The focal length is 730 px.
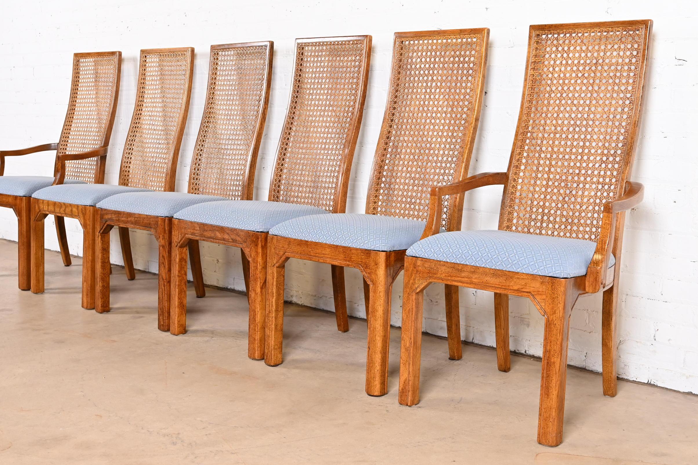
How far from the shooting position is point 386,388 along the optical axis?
224cm

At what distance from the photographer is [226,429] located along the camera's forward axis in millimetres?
1914

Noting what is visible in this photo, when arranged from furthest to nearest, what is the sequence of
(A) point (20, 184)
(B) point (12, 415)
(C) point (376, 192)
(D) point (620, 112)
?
(A) point (20, 184)
(C) point (376, 192)
(D) point (620, 112)
(B) point (12, 415)

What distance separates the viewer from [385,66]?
300 cm

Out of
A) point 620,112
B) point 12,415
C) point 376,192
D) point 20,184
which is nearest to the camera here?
point 12,415

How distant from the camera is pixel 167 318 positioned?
2.85 m

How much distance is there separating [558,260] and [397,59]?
3.97ft

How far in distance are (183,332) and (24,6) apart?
287 cm

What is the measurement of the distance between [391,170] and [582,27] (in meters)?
0.82

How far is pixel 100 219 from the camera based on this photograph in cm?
300

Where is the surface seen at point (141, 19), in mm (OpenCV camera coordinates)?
(-1110, -1136, 3895)

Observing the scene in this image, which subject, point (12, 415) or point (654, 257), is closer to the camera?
point (12, 415)

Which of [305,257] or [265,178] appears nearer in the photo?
[305,257]

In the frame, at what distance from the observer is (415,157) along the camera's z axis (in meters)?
2.69

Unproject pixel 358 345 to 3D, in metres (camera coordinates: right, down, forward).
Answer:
(0.04, 0.42, 2.77)

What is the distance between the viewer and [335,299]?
2.94 m

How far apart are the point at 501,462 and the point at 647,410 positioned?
665mm

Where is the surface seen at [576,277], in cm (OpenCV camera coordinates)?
(58, 12, 188)

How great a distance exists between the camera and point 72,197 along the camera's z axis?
313 cm

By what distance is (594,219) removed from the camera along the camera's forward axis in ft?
7.55

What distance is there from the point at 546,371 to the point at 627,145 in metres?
0.81

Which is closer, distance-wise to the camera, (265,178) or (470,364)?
(470,364)

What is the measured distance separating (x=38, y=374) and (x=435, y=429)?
49.0 inches
